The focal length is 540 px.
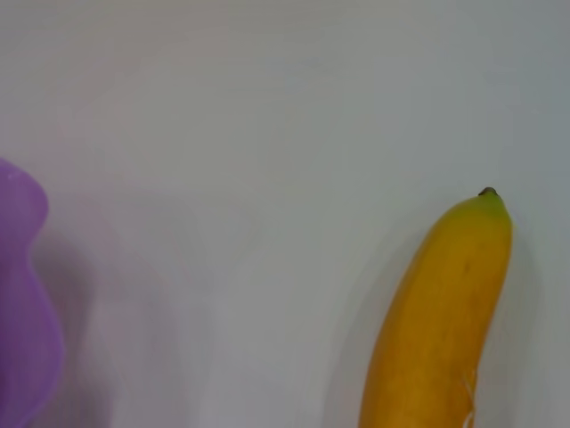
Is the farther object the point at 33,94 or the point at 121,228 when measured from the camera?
the point at 33,94

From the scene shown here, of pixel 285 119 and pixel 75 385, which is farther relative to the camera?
pixel 285 119

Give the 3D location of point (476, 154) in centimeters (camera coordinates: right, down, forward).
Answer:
(10.6, -3.5, 31.1)

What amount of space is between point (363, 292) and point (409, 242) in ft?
0.13

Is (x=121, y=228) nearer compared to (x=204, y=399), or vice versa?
(x=204, y=399)

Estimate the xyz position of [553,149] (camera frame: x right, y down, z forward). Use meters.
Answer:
(0.152, -0.038, 0.315)

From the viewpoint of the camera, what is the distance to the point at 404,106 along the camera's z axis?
1.108 ft

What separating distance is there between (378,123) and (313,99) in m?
0.04

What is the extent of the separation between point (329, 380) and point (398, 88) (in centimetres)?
20.1

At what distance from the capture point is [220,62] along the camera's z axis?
0.36m

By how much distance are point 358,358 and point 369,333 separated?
0.49 inches

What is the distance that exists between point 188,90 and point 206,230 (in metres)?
0.11

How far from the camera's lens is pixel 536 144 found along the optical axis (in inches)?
12.48

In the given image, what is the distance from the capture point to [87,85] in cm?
34.6

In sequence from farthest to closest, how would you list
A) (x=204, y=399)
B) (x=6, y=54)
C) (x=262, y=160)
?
(x=6, y=54), (x=262, y=160), (x=204, y=399)

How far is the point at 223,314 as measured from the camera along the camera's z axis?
0.801ft

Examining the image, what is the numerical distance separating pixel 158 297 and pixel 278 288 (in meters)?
0.06

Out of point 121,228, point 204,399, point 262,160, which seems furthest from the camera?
point 262,160

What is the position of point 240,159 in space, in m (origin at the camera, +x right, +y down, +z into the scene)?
(-0.028, -0.032, 0.306)

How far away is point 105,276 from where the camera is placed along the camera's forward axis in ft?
0.84

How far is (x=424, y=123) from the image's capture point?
0.33 metres

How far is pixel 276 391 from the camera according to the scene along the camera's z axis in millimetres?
222

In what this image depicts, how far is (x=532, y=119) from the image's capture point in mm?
331
